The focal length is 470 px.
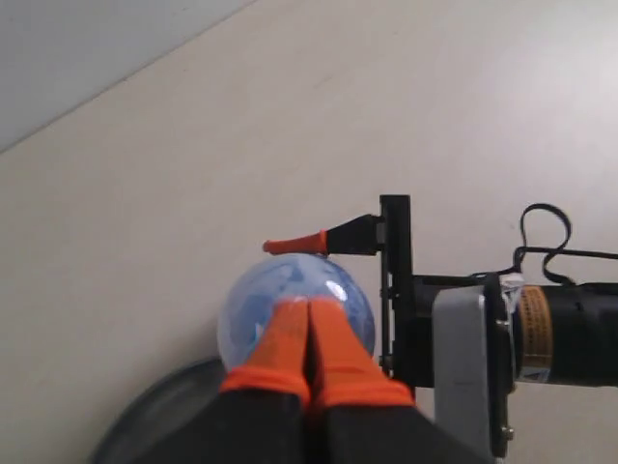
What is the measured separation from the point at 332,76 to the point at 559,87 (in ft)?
0.868

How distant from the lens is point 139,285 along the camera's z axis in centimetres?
43.5

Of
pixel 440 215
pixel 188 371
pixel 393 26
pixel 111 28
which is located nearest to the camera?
pixel 188 371

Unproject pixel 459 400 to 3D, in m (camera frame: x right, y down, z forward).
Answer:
(0.068, 0.084, 0.213)

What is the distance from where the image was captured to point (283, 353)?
8.9 centimetres

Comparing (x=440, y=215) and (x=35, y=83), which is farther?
(x=440, y=215)

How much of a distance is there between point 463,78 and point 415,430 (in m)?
0.546

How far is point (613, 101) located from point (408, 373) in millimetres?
478

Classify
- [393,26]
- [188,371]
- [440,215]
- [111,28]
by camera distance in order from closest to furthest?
[188,371]
[111,28]
[440,215]
[393,26]

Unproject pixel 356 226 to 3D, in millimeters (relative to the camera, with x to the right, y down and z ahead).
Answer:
(29, 9, 275)

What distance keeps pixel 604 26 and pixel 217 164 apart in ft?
1.686

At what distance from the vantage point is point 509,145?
20.51 inches

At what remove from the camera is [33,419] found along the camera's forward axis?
1.270 ft

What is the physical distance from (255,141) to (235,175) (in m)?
0.045

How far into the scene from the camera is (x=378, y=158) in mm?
504

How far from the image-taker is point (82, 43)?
426mm

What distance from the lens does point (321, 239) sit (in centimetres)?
28.0

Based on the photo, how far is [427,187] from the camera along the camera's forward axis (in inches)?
19.45

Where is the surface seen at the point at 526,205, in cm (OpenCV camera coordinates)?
(22.6, -0.5, 49.2)

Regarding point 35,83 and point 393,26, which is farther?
point 393,26

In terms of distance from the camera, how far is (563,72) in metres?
0.567

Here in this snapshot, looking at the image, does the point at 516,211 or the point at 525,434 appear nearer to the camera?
the point at 525,434

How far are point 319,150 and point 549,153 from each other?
25.1 centimetres
